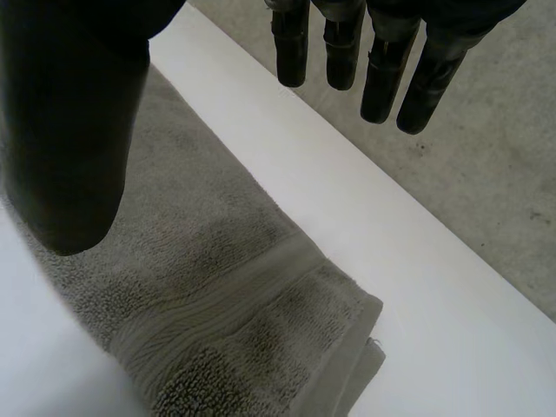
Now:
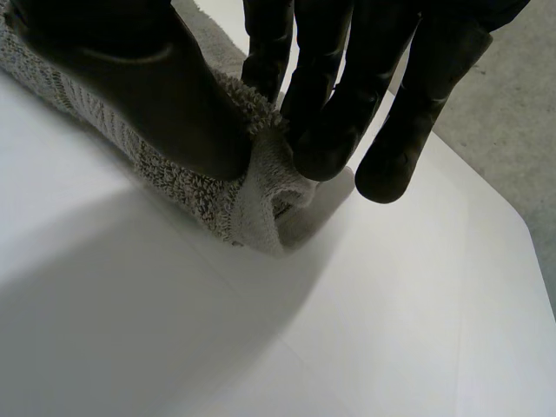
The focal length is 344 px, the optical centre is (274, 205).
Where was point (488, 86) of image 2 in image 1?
[554, 235]
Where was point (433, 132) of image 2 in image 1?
[497, 271]
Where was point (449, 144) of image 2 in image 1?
[514, 284]
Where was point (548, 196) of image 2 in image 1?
out of view
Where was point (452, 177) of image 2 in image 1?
[527, 342]
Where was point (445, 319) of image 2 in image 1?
out of view
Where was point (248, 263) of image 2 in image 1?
out of view
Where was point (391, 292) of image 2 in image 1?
out of view
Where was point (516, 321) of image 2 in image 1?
out of view
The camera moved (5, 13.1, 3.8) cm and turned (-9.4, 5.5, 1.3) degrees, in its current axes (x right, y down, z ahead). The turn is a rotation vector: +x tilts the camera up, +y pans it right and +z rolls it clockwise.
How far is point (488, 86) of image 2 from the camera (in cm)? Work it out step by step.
Match in image 1: (554, 235)
Lens distortion: small
With the camera's turn undone = (554, 235) rotated by (9.4, -5.5, -1.3) degrees = (503, 173)
Parallax in y = 173 - 86 = 87 px
Pixels from centre = 173 - 205 = -32 px
Depth = (focal length * move down - pixels from centre * move ahead) / parallax = (344 * 13.1 - (-32) * 3.8) / 87 = (4506.4 - (-121.6)) / 87 = 4628 / 87 = 53.2 cm
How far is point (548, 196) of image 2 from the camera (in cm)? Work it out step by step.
Match in image 1: out of view, so can't triangulate
Depth ≈ 53.9 cm
